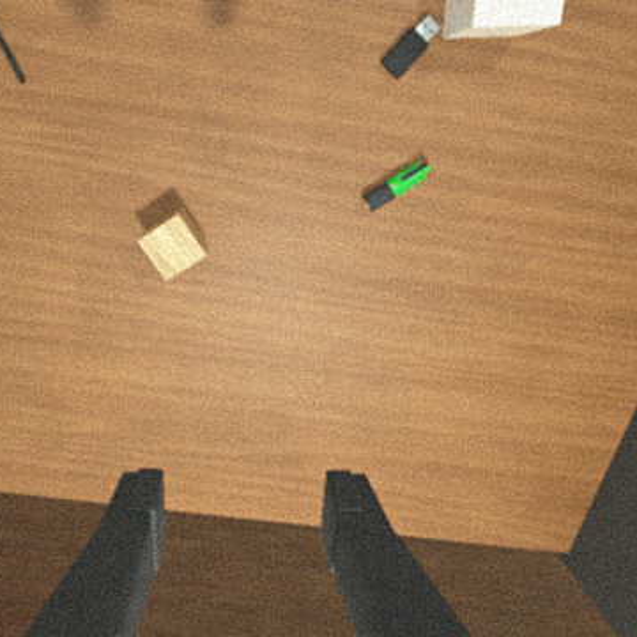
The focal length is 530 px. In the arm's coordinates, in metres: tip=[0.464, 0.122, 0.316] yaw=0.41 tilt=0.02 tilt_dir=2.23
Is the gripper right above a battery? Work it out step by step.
Battery: pixel (397, 184)
Spot straight below the gripper: (239, 248)
Error right in the image ≈ 0.113 m
Error up in the image ≈ 0.052 m
Image right, in the arm's axes = (cos(yaw), sin(yaw)) = (cos(0.41), sin(0.41)) = (0.917, 0.399)
Image up, in the arm's axes = (-sin(yaw), cos(yaw)) = (-0.399, 0.917)
Move = error right · image right + error up · image up = 0.113 · (0.917, 0.399) + 0.052 · (-0.399, 0.917) = (0.083, 0.093) m
Target = tip + move = (0.464, 0.122) + (0.083, 0.093) = (0.547, 0.215) m
Length of the move = √(0.083² + 0.093²) = 0.125 m
Lined up (within 0.02 m)? 0.125 ≥ 0.02, so no
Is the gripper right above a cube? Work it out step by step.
Cube: pixel (174, 243)
Spot straight below the gripper: (239, 248)
Error right in the image ≈ -0.046 m
Error up in the image ≈ 0.011 m
Image right, in the arm's axes = (cos(yaw), sin(yaw)) = (cos(0.41), sin(0.41)) = (0.917, 0.399)
Image up, in the arm's axes = (-sin(yaw), cos(yaw)) = (-0.399, 0.917)
Move = error right · image right + error up · image up = -0.046 · (0.917, 0.399) + 0.011 · (-0.399, 0.917) = (-0.047, -0.008) m
Target = tip + move = (0.464, 0.122) + (-0.047, -0.008) = (0.417, 0.114) m
Length of the move = √((-0.047)² + (-0.008)²) = 0.048 m
Lined up (within 0.02 m)? 0.048 ≥ 0.02, so no
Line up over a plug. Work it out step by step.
Plug: pixel (409, 48)
Spot straight below the gripper: (239, 248)
Error right in the image ≈ 0.112 m
Error up in the image ≈ 0.141 m
Image right, in the arm's axes = (cos(yaw), sin(yaw)) = (cos(0.41), sin(0.41)) = (0.917, 0.399)
Image up, in the arm's axes = (-sin(yaw), cos(yaw)) = (-0.399, 0.917)
Move = error right · image right + error up · image up = 0.112 · (0.917, 0.399) + 0.141 · (-0.399, 0.917) = (0.046, 0.174) m
Target = tip + move = (0.464, 0.122) + (0.046, 0.174) = (0.510, 0.296) m
Length of the move = √(0.046² + 0.174²) = 0.180 m
Lined up already (within 0.02 m)? 0.180 ≥ 0.02, so no
